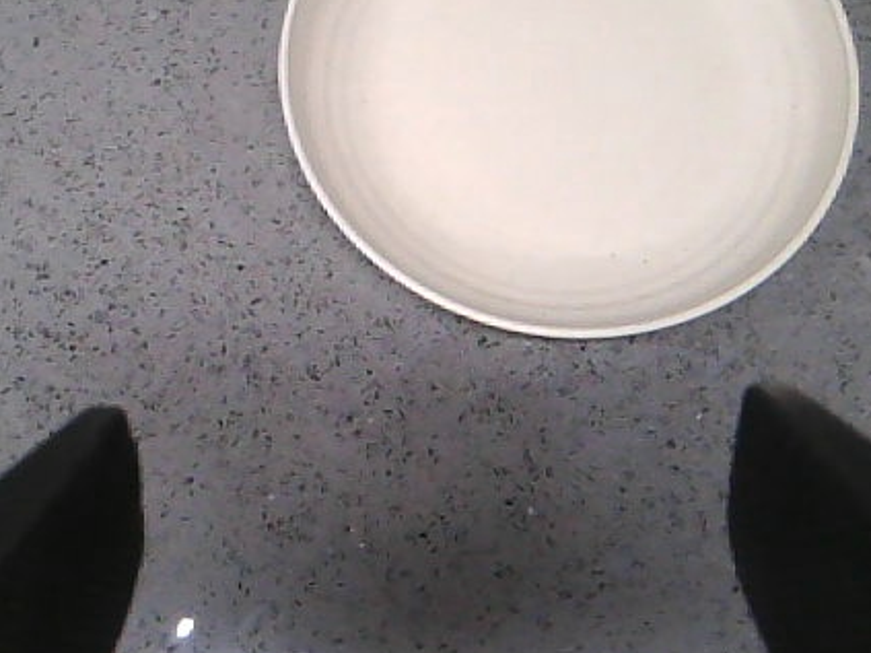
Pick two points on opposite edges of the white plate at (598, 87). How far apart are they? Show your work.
Real size ~ 19.3 cm
Edges: (284, 24), (851, 138)
Apparent size = sqrt((851 - 284)**2 + (138 - 24)**2) = 578 px
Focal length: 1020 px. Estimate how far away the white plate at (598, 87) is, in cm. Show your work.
Distance = focal length * real size / apparent size = 1020 * 19.3 / 578 = 34.1 cm
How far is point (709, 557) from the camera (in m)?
0.315
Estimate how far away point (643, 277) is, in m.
0.337
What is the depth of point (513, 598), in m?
0.310
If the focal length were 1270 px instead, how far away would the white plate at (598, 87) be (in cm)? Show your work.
Distance = focal length * real size / apparent size = 1270 * 19.3 / 578 = 42.4 cm
